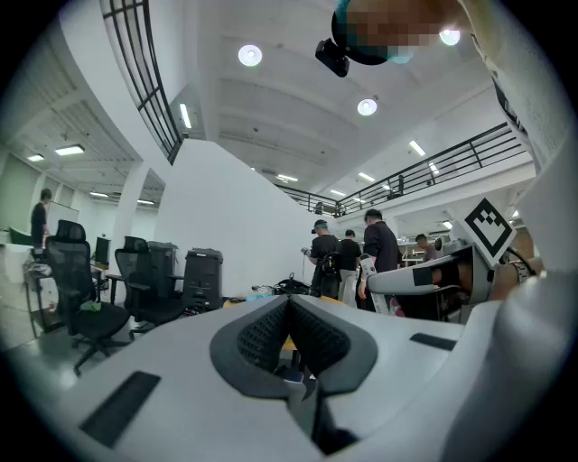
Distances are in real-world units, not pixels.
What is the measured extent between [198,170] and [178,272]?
2222 millimetres

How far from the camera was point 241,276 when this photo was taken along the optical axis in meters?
2.750

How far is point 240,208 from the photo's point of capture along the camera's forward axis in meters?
2.920

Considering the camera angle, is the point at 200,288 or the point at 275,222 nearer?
the point at 200,288

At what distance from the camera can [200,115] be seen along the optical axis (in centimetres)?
298.9

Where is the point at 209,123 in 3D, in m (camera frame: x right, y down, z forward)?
(-2.724, -3.632, 3.545)

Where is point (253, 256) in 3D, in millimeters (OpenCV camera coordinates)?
(-796, 596, 2932)

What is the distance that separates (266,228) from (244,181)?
1229mm

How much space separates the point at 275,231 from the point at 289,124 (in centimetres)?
393.3

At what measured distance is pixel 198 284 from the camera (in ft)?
6.042

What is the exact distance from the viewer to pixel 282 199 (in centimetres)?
340.5

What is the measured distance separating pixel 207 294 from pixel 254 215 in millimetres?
1870

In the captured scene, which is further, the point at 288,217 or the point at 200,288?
the point at 288,217

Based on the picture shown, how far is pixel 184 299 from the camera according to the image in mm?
1723

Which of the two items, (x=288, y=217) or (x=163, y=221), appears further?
(x=288, y=217)

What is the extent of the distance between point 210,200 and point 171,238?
3.734 feet

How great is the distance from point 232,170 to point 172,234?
193.5 cm

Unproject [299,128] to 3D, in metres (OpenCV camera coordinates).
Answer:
(0.362, -3.672, 4.280)

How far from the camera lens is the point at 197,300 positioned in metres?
1.801

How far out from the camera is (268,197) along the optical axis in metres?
3.241

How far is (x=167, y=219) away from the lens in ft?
7.384
